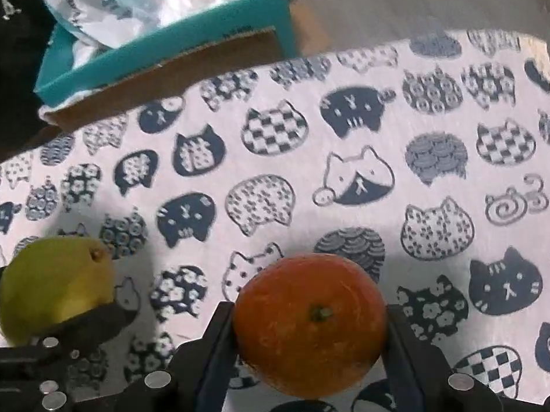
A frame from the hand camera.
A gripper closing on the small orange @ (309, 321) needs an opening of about 4.4 centimetres.
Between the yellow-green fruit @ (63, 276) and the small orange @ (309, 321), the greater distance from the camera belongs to the yellow-green fruit.
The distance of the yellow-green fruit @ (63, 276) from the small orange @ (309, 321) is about 12.5 centimetres.
